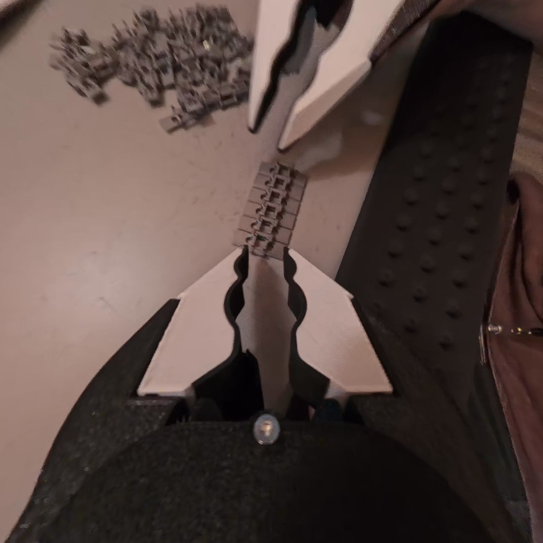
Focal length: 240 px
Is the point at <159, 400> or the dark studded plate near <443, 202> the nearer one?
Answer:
the point at <159, 400>
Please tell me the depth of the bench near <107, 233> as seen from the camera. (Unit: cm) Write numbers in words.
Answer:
seventeen centimetres
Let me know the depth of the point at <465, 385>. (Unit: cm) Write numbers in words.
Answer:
fifteen centimetres
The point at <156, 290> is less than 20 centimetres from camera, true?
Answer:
yes
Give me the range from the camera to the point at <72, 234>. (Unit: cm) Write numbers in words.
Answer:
sixteen centimetres
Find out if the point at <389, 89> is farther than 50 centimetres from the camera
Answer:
no
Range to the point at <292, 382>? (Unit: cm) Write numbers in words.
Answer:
eight centimetres
